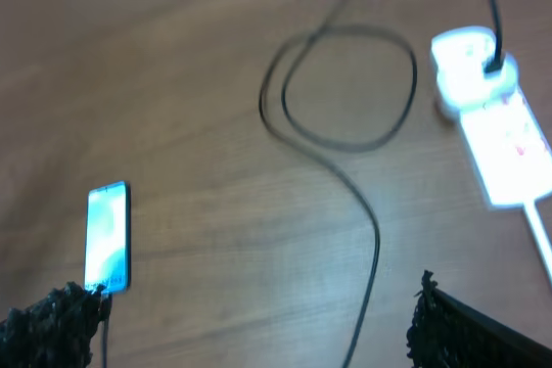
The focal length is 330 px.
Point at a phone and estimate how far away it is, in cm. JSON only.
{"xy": [109, 208], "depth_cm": 49.7}
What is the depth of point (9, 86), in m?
0.709
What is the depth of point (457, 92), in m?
0.337
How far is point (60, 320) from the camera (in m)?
0.078
